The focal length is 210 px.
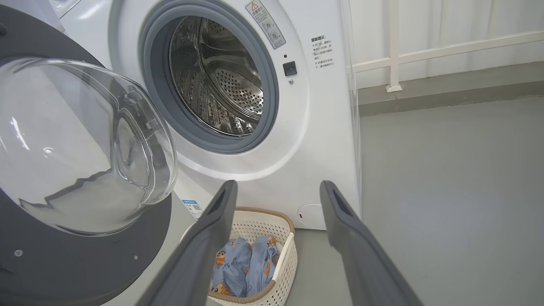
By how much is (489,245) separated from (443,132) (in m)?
0.491

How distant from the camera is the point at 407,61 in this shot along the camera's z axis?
86.0cm

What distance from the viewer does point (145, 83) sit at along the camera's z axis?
45.2cm

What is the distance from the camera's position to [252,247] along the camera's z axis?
1.608ft

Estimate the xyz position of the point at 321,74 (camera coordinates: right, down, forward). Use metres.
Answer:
(0.079, -0.122, 0.320)

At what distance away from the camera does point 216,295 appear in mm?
394

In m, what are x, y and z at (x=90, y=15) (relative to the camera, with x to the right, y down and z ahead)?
(-0.364, -0.278, 0.396)

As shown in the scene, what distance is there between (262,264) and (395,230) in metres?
0.339

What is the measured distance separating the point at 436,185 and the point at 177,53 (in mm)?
797

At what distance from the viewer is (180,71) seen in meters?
0.553

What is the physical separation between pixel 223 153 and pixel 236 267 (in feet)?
0.858

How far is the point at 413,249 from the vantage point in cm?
45.8

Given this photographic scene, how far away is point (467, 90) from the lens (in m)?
0.859

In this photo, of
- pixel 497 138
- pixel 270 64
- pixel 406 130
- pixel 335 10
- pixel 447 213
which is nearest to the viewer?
pixel 335 10

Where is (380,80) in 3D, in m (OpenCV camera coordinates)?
(0.535, -0.354, 0.997)

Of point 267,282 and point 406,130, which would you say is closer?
point 267,282

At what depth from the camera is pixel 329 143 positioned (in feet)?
1.266

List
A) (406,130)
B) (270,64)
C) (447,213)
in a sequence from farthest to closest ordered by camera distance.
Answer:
1. (406,130)
2. (447,213)
3. (270,64)

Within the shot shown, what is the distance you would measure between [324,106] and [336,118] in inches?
1.17

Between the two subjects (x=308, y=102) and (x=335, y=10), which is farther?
(x=308, y=102)

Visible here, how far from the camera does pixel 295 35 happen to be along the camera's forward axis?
0.312m

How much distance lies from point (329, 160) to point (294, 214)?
0.207 m

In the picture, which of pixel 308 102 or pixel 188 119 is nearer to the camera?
pixel 308 102
